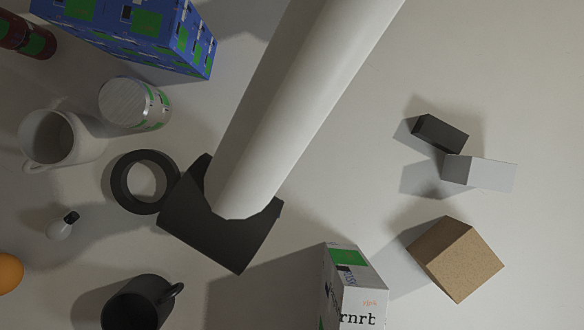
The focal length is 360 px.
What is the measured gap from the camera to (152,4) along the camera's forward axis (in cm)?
39.7

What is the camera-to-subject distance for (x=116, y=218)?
0.620m

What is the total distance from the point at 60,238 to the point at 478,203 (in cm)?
71.4

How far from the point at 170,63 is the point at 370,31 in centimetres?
39.8

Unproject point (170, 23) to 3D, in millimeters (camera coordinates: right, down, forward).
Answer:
(-135, -157, 399)

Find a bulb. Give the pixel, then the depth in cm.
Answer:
(60, 227), 58.7 cm

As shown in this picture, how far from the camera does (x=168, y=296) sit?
562 mm

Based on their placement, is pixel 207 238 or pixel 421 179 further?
pixel 421 179

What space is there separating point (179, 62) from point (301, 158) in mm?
250

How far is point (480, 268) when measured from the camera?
545mm

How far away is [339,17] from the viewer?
191mm

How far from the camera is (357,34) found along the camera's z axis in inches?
7.79

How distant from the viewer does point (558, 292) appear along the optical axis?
64.5 cm

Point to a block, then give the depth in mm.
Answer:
(439, 134), 586 mm

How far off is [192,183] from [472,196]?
52.7 cm

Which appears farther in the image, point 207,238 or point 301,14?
point 207,238

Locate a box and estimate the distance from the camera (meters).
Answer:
(479, 172), 0.538 meters

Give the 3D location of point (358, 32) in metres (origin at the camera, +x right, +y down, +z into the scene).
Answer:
(0.037, -0.073, 0.197)

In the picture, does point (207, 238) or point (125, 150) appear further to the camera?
point (125, 150)

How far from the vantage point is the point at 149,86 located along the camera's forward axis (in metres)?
0.531
